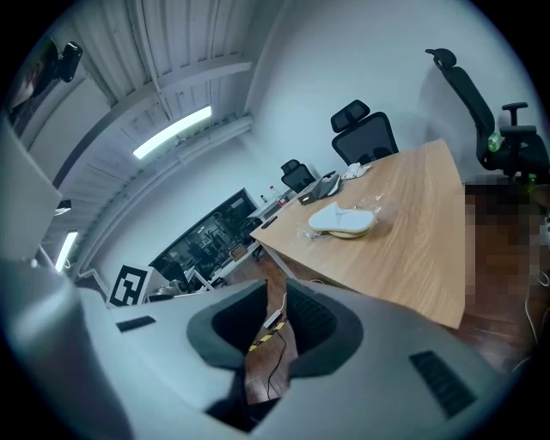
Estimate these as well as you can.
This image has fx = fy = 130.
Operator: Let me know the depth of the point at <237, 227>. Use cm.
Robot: 306.4 cm
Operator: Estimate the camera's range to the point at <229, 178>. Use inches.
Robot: 114.0 in
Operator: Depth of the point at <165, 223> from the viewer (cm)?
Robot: 240.7 cm
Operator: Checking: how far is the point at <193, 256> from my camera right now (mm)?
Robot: 2694 mm
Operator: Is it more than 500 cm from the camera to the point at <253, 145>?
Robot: no
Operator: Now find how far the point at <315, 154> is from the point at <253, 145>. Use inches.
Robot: 65.3 in
